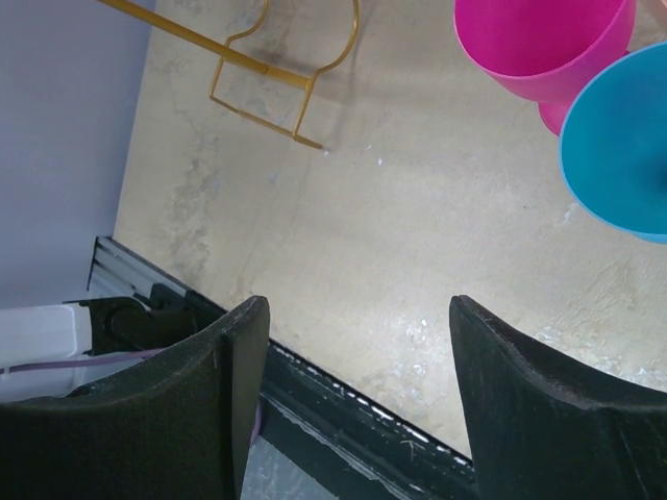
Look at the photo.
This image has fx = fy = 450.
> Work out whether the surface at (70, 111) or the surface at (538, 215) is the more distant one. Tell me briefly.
The surface at (70, 111) is further away.
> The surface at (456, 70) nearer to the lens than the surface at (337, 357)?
Yes.
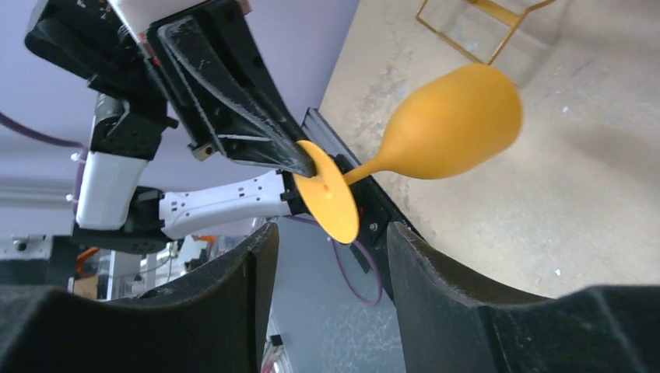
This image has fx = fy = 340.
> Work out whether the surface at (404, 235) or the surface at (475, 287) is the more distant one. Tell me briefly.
The surface at (404, 235) is further away.
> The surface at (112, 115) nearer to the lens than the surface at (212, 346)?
No.
